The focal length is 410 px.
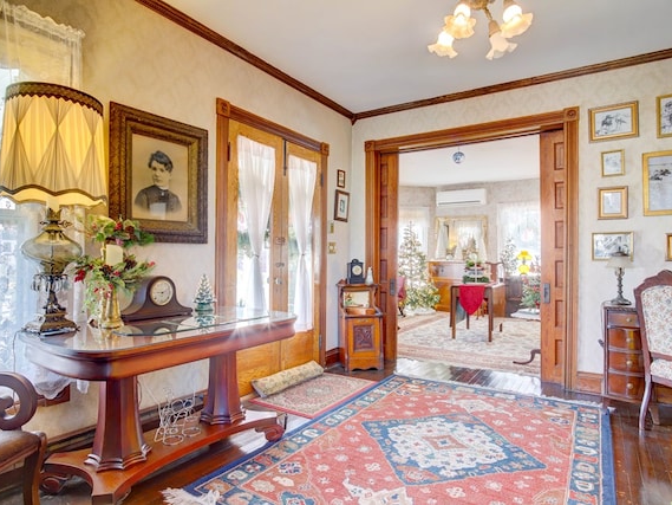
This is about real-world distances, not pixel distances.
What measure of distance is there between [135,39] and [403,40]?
6.39 ft

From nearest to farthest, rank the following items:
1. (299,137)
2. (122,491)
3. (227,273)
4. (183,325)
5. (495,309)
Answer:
(122,491) → (183,325) → (227,273) → (299,137) → (495,309)

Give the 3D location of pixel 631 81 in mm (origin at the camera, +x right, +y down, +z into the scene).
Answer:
(2519, -1464, 3605)

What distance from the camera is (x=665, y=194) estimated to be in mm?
3462

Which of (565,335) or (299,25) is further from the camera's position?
(565,335)

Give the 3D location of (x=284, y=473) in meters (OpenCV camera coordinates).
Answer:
(-0.28, 1.18, 2.19)

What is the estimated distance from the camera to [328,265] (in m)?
4.55

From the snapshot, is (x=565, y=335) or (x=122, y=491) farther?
(x=565, y=335)

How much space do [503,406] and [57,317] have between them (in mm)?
3097

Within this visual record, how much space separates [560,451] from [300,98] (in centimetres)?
361

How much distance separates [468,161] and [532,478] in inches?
234

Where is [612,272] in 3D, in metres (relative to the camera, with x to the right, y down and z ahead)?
(2.40, 0.17, 3.66)

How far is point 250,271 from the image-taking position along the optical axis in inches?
141

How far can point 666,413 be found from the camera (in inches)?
127

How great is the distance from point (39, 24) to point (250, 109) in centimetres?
165

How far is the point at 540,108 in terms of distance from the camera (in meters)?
3.97

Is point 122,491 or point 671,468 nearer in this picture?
point 122,491

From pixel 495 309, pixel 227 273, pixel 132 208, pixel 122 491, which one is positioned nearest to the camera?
pixel 122 491

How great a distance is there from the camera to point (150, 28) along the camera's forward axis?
2.72m

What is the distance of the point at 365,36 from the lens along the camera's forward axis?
10.4 ft

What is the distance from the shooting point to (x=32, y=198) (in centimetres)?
178

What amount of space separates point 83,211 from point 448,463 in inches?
97.4

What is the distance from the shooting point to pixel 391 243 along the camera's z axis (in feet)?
16.0
